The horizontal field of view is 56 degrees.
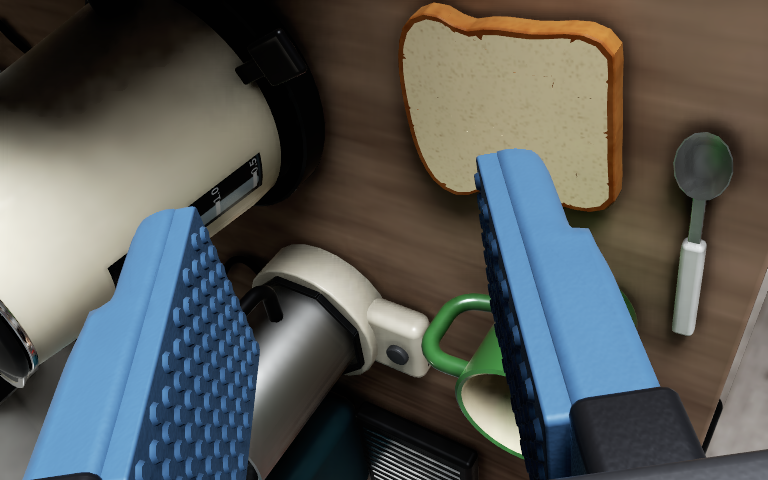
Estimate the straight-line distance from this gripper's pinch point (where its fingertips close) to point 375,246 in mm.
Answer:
382

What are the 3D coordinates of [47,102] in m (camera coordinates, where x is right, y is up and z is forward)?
(-0.166, 0.068, 0.357)

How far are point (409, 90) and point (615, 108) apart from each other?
0.357ft

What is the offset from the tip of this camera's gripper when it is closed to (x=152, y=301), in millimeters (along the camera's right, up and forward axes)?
(-28, -5, -27)

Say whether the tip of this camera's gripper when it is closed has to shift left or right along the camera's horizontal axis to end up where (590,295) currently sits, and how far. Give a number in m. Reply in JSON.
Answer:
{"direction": "right", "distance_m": 0.030}

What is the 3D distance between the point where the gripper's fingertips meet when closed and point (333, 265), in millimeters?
411

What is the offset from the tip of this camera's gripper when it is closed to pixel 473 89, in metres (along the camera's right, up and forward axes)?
(0.050, 0.079, 0.230)

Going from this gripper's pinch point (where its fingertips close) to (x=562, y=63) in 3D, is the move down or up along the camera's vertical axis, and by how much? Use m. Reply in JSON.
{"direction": "up", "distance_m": 0.083}

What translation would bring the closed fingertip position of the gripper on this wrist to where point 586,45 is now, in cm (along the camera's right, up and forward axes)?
(9.3, 8.8, 18.3)

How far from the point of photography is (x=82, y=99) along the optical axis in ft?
1.187

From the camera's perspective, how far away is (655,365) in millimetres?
442

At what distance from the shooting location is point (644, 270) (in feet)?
1.303

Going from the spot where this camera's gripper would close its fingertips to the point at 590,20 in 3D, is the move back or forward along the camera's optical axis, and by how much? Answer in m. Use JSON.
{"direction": "forward", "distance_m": 0.188}

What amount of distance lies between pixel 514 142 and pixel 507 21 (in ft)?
0.205

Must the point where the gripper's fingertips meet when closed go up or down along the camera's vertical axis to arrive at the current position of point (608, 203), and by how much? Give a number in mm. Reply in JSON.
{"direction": "up", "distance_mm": 22}

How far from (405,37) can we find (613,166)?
120 mm

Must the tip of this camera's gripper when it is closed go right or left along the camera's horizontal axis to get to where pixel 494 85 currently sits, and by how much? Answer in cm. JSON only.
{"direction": "right", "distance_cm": 5.9}

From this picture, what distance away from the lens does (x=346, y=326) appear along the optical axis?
20.99 inches

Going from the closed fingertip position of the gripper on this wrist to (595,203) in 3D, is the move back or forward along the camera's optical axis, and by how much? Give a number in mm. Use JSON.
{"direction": "forward", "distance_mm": 237}

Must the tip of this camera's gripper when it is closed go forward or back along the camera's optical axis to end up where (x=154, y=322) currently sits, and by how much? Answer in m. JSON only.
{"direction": "back", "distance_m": 0.031}
